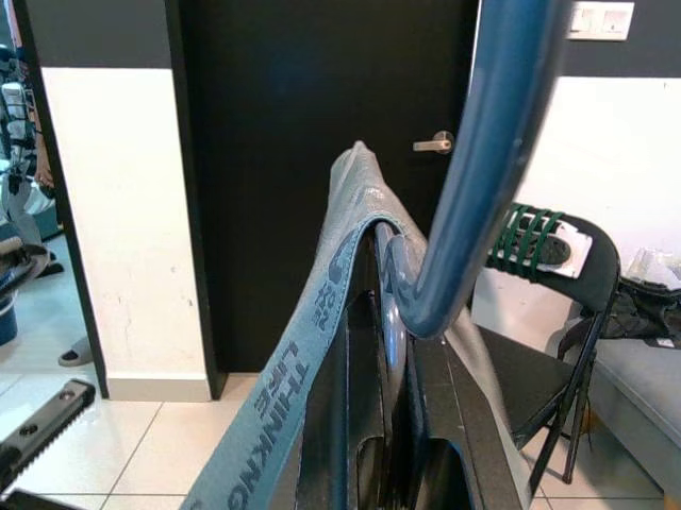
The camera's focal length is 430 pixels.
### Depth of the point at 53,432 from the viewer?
0.307 meters

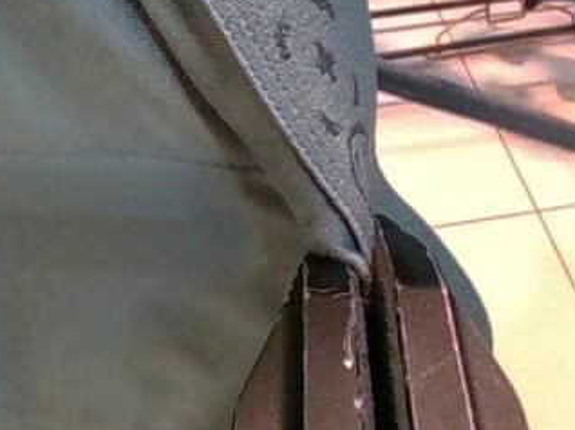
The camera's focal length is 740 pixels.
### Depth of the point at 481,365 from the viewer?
0.079 meters

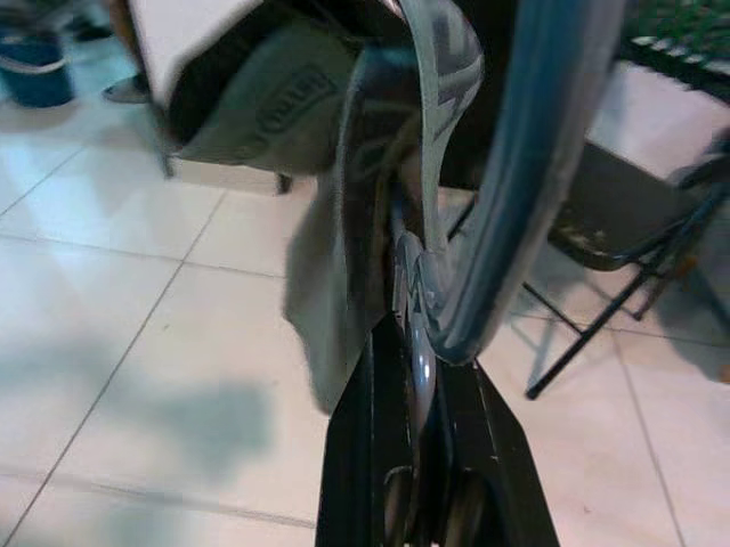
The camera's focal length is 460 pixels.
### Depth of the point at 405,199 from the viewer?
0.115 meters

